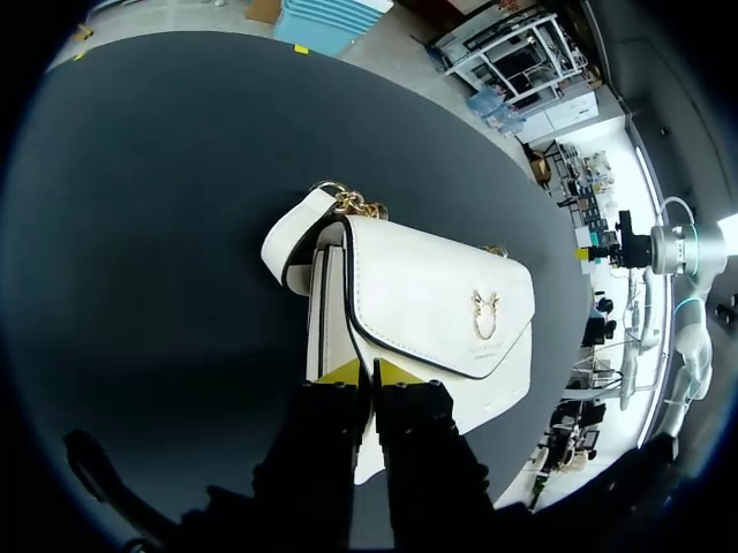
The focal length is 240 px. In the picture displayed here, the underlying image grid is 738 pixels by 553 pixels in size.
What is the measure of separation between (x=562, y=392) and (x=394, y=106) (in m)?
0.90

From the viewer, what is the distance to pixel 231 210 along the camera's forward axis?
0.12 m

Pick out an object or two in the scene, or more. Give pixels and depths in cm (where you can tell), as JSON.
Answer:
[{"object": "gold chain", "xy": [359, 204]}, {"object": "gold clasp", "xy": [484, 315], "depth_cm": 14.6}]

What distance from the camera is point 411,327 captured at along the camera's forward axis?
11.6 centimetres

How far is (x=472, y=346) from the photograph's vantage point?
13.5cm

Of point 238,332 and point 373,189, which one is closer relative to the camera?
point 238,332

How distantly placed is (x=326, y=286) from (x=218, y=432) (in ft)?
0.34

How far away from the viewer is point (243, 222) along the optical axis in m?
0.12

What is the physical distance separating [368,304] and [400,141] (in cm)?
17.6

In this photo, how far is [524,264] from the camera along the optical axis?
1.143 ft

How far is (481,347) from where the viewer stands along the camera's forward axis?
0.454 feet

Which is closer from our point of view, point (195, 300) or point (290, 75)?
point (195, 300)

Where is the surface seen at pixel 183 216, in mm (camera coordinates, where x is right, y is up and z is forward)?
(-99, 31, 101)

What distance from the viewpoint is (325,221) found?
121 millimetres

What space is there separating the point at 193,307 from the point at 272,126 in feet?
0.41

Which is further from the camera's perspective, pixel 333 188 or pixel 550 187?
pixel 550 187

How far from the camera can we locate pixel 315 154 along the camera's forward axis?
153 millimetres

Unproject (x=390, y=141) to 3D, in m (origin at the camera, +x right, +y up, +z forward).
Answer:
(0.020, 0.122, 0.200)
